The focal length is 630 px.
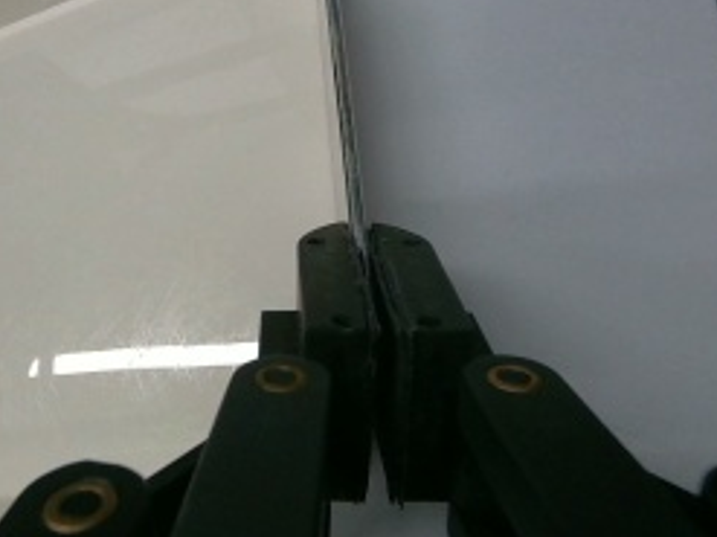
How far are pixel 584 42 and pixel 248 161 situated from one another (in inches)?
2.70

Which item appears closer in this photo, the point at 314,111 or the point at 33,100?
the point at 314,111

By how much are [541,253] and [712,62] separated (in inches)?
1.74

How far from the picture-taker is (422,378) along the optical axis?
74 mm

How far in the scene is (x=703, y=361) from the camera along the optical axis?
3.88 inches

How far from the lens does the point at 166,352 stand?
116mm

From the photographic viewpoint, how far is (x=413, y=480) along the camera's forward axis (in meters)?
0.078

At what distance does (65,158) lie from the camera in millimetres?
154

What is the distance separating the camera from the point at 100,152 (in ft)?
0.493

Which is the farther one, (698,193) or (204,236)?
(204,236)

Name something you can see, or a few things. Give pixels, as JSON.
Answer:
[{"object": "thin metal-edged wall", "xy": [343, 134]}]

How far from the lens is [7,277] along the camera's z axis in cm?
14.7

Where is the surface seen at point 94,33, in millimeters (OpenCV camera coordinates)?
(-72, -64, 164)

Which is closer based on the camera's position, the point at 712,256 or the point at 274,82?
the point at 712,256

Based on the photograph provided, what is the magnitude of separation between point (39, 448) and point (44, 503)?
7.9cm

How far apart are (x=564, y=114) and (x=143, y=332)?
8.9 cm

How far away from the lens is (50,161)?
15.6 cm

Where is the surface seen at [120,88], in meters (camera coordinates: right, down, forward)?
(-0.061, -0.046, 0.155)
